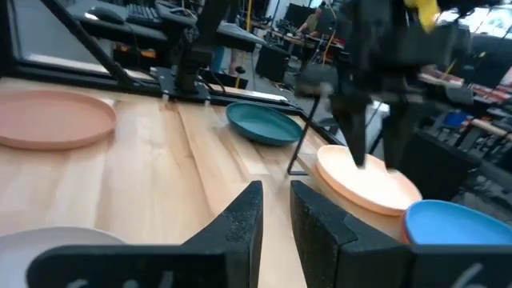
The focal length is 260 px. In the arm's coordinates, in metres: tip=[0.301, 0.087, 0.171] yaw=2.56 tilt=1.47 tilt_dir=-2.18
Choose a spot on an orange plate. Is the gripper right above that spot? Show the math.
Orange plate: at (379, 189)
Spot straight below the gripper: below the image
Error right in the image ~ 0.251 m
Error up in the image ~ 0.280 m
Image right, in the arm's axes = (cos(yaw), sin(yaw)) = (cos(2.56), sin(2.56)) = (-0.836, 0.549)
Image up, in the arm's axes = (-sin(yaw), cos(yaw)) = (-0.549, -0.836)
Move = error right * image right + error up * image up = 0.251 * (-0.836, 0.549) + 0.280 * (-0.549, -0.836) = (-0.364, -0.096) m
Target = tip + move = (0.301, 0.087) + (-0.364, -0.096) = (-0.063, -0.009) m
Length of the move = sqrt((-0.364)**2 + (-0.096)**2) = 0.376 m
Lined up (within 0.02 m)? 0.376 >= 0.02, so no
